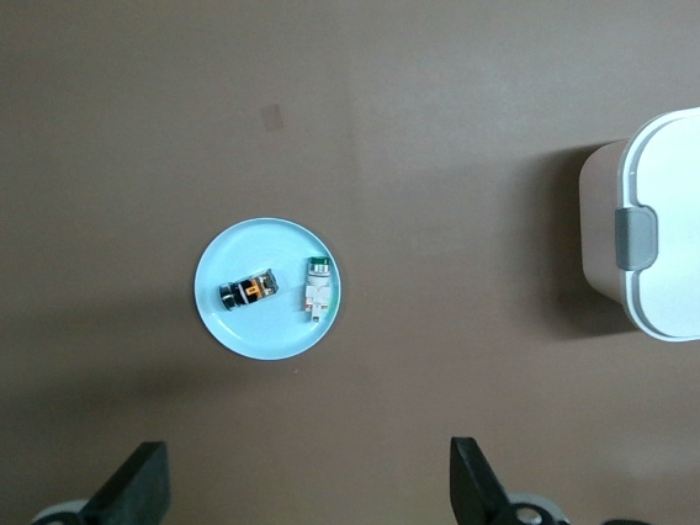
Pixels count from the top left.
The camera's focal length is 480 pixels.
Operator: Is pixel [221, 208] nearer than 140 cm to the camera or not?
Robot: yes
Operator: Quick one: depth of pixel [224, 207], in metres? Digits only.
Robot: 0.604
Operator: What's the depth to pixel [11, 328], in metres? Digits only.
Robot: 0.610
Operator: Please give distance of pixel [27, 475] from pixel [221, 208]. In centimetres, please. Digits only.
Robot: 45.9
